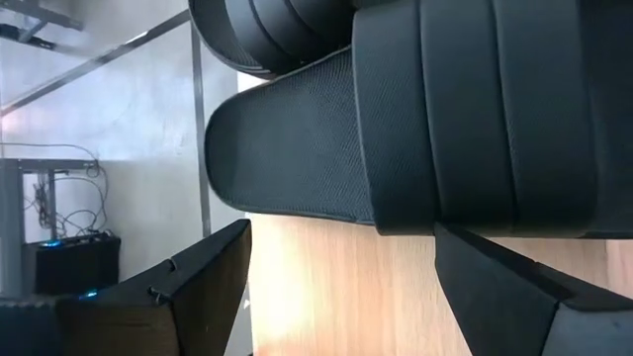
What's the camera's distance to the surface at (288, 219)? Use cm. 21.5
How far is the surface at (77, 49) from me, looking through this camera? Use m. 2.657
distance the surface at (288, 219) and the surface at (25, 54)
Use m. 4.444
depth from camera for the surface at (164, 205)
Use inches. 81.0
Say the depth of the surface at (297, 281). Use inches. 8.3
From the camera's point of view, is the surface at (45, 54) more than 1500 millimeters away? Yep.
